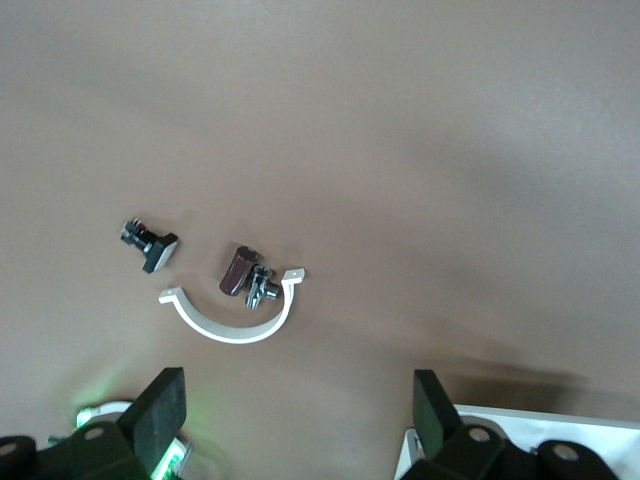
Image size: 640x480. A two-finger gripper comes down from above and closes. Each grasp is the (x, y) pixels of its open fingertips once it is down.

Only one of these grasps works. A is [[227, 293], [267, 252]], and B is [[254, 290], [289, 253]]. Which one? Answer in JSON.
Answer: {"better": "A", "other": "finger_hits_object"}

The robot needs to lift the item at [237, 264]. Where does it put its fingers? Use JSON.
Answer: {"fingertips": [[241, 243], [241, 302]]}

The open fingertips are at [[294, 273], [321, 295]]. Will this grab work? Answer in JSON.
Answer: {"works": false, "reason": "finger_hits_object"}

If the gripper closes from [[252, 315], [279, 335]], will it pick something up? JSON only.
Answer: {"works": true}

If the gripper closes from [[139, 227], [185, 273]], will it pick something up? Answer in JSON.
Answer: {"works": false, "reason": "slips"}

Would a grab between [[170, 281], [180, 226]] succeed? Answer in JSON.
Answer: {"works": false, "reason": "slips"}

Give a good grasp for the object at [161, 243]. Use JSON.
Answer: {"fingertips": [[119, 236], [181, 249]]}

